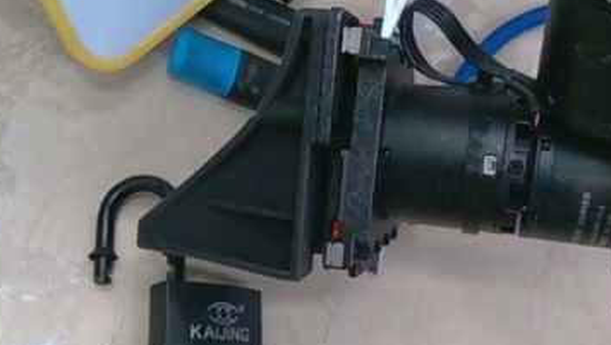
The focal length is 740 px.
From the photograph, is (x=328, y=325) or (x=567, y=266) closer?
(x=328, y=325)

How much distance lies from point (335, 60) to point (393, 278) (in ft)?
0.575

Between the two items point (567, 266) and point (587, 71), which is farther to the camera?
point (567, 266)

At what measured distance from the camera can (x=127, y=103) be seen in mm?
378

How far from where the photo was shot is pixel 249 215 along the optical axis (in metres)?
0.293

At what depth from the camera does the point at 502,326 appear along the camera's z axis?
1.386 feet

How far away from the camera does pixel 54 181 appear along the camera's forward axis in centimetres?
35.4

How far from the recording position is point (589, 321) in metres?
0.448

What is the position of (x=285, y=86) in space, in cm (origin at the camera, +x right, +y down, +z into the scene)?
(-0.7, -3.1, 27.9)

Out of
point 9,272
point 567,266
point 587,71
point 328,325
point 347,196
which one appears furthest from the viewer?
point 567,266

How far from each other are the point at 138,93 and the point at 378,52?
0.161m

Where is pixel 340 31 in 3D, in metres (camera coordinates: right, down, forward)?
(0.013, -0.049, 0.266)

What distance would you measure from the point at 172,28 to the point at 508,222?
19.5cm

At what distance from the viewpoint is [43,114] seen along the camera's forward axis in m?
0.362

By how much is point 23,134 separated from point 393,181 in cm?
18.4

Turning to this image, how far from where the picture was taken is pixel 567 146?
0.250 meters

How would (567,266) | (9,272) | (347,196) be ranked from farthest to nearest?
(567,266), (9,272), (347,196)

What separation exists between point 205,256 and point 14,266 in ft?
0.316

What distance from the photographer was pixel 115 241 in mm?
356

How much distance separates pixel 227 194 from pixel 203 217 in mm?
15

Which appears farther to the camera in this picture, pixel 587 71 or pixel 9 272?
pixel 9 272

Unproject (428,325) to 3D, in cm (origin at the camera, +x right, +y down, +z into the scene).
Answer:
(6.9, 8.6, 40.5)

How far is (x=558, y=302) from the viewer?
44.3 centimetres
